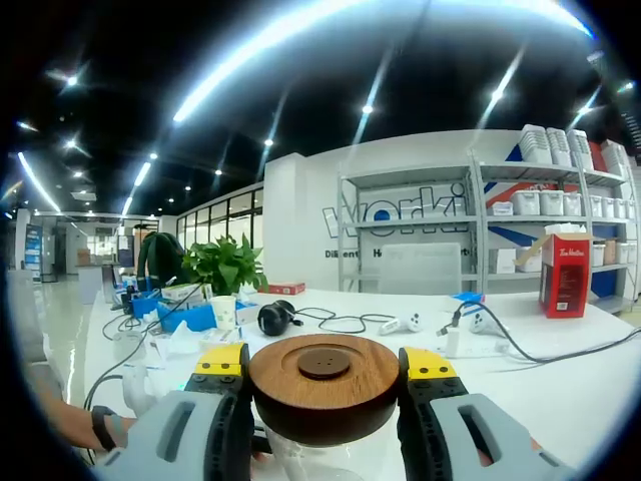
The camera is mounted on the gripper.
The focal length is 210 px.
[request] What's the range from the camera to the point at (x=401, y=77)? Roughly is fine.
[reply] It's about 65 in away.
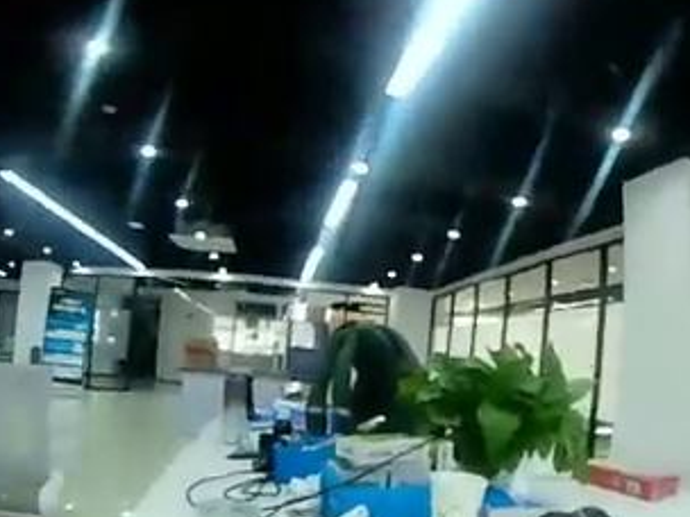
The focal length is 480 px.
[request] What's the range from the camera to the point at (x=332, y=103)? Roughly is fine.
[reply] It's about 124 in away.
